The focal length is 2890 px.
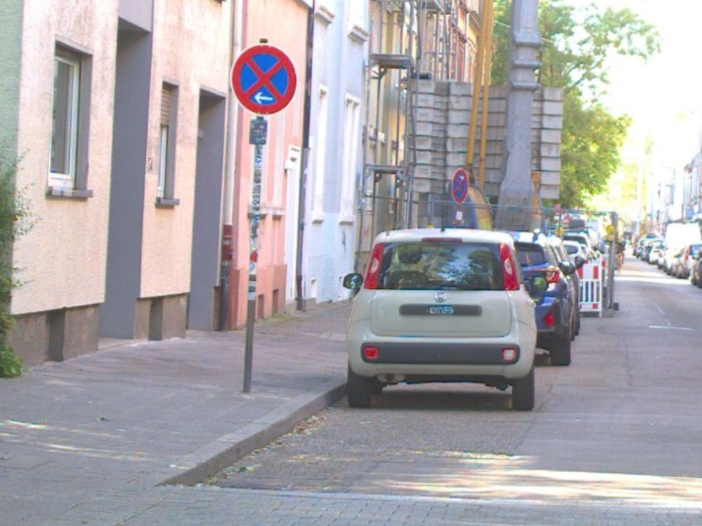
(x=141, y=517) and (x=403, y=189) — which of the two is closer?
(x=141, y=517)

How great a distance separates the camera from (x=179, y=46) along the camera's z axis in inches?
1201

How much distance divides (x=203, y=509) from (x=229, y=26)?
2046 cm

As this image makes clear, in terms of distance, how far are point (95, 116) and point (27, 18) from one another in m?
3.30

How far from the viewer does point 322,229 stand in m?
45.1

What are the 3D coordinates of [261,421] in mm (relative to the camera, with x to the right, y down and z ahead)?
(-636, 1125, 20599)

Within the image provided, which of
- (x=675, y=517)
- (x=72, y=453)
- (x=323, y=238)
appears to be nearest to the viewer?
(x=675, y=517)

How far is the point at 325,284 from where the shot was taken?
45.5m

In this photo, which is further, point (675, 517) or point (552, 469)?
point (552, 469)

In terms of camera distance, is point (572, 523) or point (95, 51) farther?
point (95, 51)

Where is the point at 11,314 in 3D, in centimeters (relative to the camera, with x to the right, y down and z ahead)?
(-266, 41, 2260)

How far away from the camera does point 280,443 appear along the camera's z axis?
19380 mm

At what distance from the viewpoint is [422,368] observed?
79.6ft

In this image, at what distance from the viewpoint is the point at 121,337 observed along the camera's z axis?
27967mm

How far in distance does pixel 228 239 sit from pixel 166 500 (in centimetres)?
2221

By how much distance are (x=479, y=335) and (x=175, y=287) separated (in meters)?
7.48

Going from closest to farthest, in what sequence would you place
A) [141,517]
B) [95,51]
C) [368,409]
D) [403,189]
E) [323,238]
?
1. [141,517]
2. [368,409]
3. [95,51]
4. [323,238]
5. [403,189]

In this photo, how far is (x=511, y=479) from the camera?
1753cm

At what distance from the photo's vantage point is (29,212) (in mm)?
23184

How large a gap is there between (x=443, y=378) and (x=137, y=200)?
645cm

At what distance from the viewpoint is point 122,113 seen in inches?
1068

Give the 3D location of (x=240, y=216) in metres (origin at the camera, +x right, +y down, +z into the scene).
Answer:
(-1.40, -0.58, 36.54)

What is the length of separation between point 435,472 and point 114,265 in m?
9.67
